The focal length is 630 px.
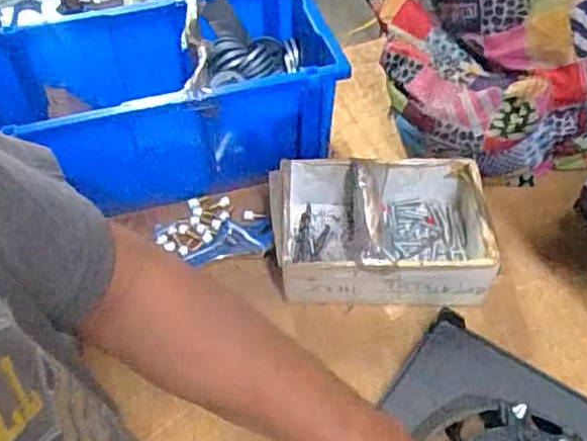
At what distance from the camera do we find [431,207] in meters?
0.76

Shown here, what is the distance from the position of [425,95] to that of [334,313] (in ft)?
0.93

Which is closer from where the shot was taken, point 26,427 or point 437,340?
point 26,427

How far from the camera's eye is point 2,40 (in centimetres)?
75.0

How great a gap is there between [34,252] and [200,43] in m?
0.41

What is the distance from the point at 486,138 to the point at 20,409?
580 mm

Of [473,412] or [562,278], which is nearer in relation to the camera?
[473,412]

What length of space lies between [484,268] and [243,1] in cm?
43.5

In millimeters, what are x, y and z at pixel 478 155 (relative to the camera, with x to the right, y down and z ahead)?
(210, -74, 730)

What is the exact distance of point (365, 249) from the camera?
0.63 meters

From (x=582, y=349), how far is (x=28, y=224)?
1.848ft

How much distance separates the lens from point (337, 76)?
26.44 inches

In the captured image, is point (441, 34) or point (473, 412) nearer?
point (473, 412)

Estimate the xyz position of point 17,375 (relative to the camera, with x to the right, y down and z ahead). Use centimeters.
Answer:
(-12.4, 7.0, 27.7)

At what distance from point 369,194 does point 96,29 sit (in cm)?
39.9

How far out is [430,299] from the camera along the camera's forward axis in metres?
0.68

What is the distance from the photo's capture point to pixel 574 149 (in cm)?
76.8

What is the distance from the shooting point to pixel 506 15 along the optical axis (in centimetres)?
71.6

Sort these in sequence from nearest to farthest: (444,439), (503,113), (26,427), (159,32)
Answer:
(26,427), (444,439), (503,113), (159,32)

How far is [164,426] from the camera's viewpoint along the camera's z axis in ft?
1.98

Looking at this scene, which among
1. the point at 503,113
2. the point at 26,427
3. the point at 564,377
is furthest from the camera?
the point at 503,113

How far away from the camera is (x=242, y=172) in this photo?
0.78m

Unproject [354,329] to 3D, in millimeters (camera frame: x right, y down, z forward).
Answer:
(65, 117, 683)
